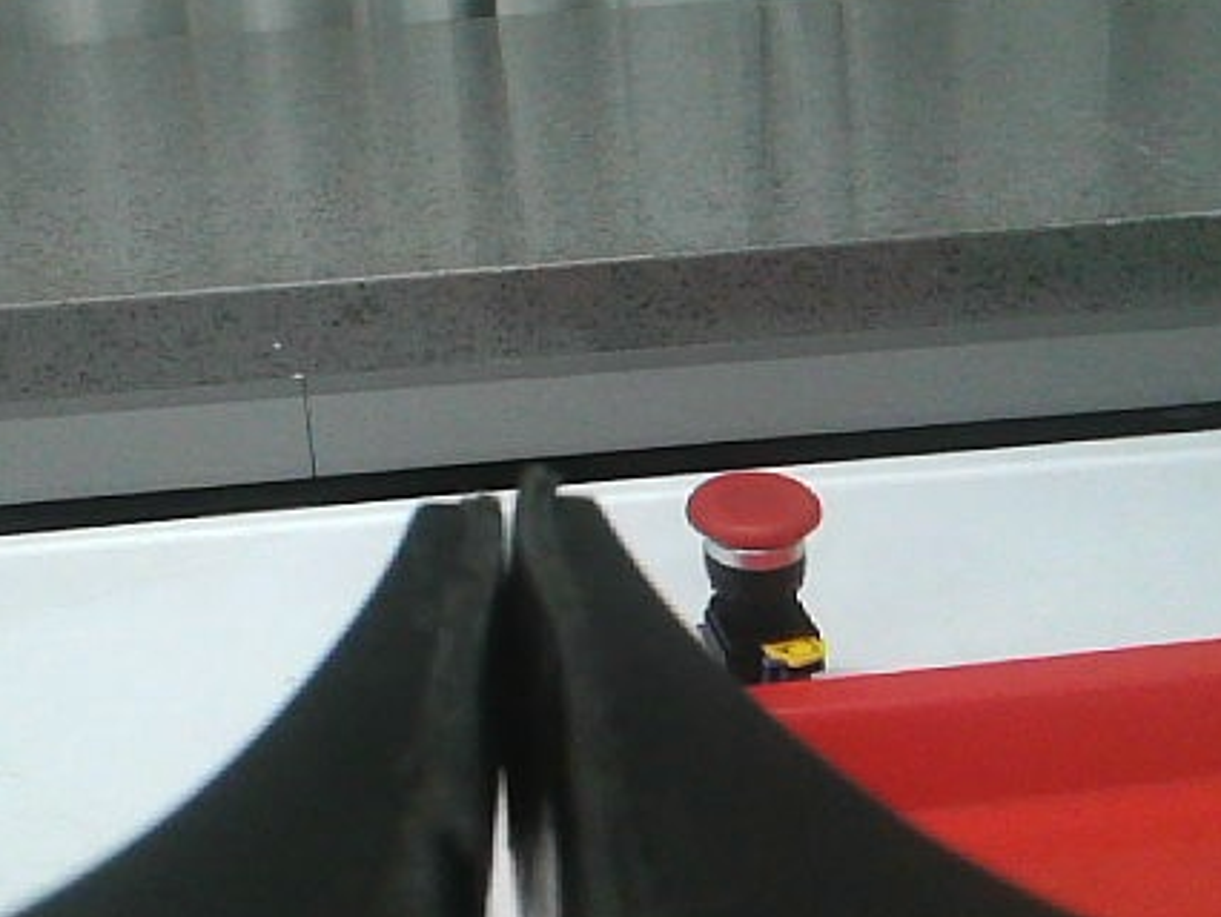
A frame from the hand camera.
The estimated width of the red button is 1.5 inches.
